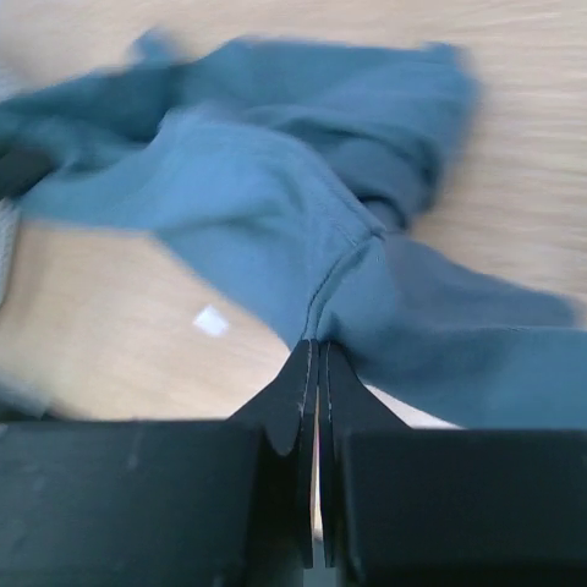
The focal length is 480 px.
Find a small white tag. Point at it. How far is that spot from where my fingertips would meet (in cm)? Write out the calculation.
Where the fingertips would meet: pixel (319, 351), depth: about 14.9 cm
Small white tag: pixel (210, 321), depth: about 44.9 cm
Forward = object depth - fingertip depth = 44.9 - 14.9 = 30.0 cm
Right of the fingertips: about -10.7 cm
Down from the fingertips: about 0.8 cm
Straight-line distance = sqrt(forward^2 + right^2 + down^2) = sqrt(30.0^2 + (-10.7)^2 + 0.8^2) = 31.9 cm
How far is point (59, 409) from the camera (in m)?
0.521
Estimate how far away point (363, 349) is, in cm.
14.6
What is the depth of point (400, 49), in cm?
37.8
